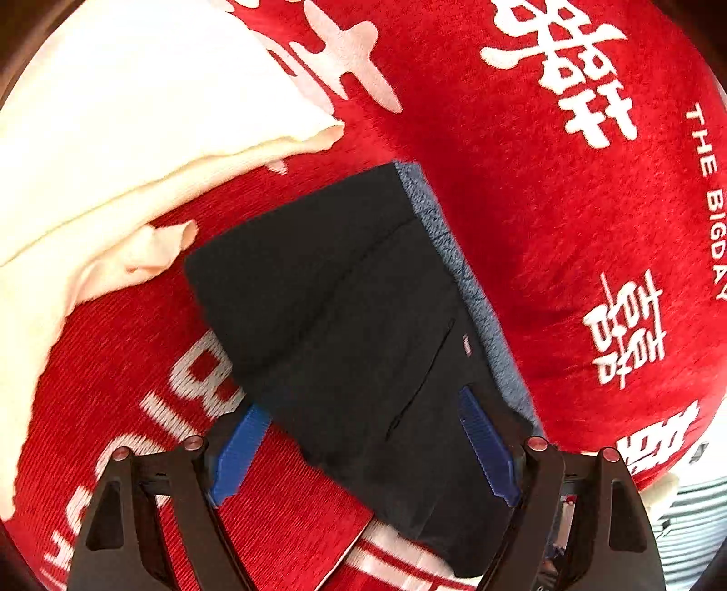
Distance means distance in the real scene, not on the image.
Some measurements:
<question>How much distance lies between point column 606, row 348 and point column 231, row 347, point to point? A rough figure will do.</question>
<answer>17 in.</answer>
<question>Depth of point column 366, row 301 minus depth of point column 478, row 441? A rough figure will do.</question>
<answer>3 in.</answer>
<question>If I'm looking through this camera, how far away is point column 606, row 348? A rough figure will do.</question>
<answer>11 in.</answer>
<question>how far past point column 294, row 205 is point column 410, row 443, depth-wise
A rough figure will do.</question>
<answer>1 in.</answer>
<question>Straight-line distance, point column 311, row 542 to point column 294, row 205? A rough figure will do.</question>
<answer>8 in.</answer>
